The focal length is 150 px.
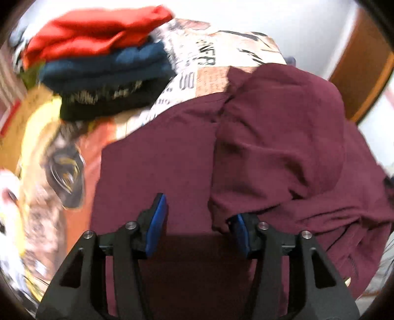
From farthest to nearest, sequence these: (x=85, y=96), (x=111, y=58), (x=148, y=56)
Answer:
(x=85, y=96) → (x=148, y=56) → (x=111, y=58)

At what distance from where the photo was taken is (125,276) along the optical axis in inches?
1.69

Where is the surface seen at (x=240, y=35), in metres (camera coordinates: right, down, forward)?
(0.195, -0.555, 0.490)

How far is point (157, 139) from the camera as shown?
188 mm

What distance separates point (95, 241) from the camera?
0.062 m

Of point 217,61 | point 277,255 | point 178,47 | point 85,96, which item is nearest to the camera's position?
point 277,255

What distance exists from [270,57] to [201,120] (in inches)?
22.47

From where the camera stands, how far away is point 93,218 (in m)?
0.138

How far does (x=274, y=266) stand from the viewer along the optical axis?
0.047 meters

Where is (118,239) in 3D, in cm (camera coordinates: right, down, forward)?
(-4.2, 4.2, 6.4)

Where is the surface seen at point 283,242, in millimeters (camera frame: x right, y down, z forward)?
(47, 46, 64)

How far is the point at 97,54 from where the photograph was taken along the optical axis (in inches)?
5.62

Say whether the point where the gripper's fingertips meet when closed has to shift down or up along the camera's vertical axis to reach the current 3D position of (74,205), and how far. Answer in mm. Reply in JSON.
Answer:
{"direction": "down", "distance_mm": 45}

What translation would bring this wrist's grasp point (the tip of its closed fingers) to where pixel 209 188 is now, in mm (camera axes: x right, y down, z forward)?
(11, -9, 5)

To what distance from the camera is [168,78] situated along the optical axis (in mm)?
274

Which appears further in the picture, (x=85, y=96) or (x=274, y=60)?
(x=274, y=60)

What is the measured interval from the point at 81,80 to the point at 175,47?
0.942 feet

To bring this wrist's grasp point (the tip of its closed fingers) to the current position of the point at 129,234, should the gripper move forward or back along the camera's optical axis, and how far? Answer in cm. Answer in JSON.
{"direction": "back", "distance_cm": 6.2}

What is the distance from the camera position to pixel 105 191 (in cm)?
15.5

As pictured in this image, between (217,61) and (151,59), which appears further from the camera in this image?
(217,61)

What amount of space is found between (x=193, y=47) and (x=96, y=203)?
41.4 centimetres

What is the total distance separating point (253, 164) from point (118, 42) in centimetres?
23.9

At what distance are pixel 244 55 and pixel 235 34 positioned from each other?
37.1cm

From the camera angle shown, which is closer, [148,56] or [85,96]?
[148,56]

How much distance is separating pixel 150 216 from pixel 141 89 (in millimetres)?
245

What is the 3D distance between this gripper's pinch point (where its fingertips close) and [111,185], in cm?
10.7

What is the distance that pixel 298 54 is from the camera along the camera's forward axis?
1.150 meters
